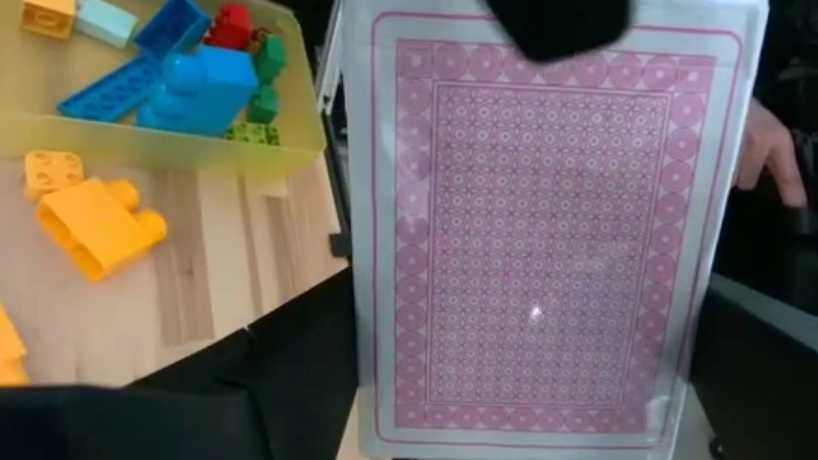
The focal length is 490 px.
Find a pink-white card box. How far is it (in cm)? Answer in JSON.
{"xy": [543, 171], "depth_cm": 8.5}
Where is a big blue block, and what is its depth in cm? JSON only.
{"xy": [207, 87], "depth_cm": 36.1}
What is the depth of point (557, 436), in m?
0.10
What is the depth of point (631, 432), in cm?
9.9
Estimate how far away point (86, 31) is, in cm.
43.1
